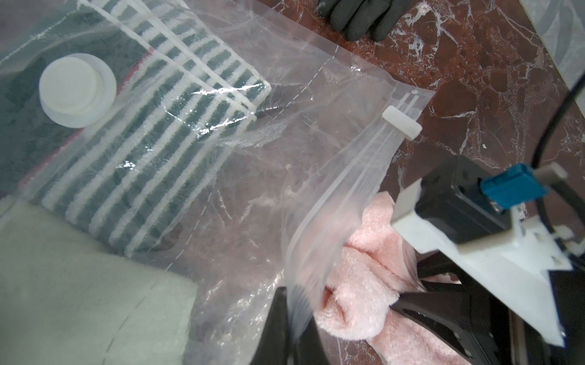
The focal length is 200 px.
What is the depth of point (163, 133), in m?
0.159
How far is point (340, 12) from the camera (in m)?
0.231
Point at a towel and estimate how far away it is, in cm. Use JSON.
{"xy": [374, 271], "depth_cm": 17.1}
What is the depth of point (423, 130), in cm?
26.6
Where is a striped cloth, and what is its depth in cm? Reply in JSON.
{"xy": [122, 190], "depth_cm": 15.1}
